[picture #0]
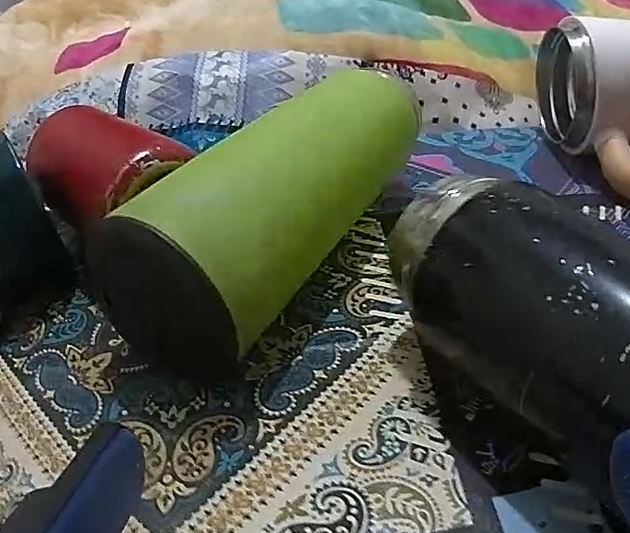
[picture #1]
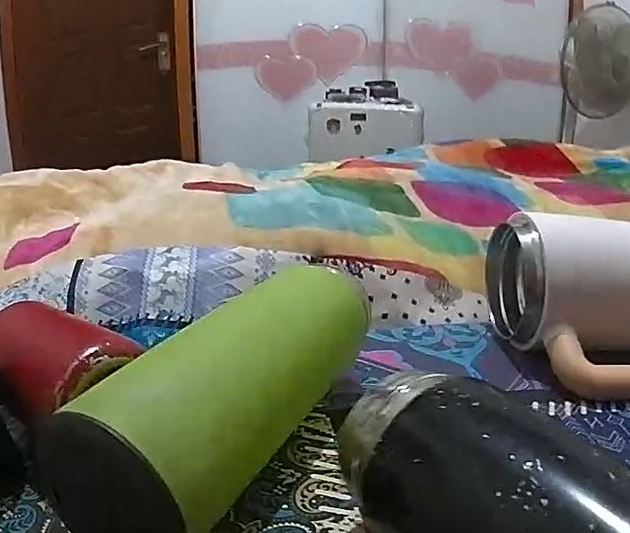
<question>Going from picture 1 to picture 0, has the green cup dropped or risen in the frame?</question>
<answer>Risen.</answer>
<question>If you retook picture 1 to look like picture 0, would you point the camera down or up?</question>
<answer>Down.</answer>
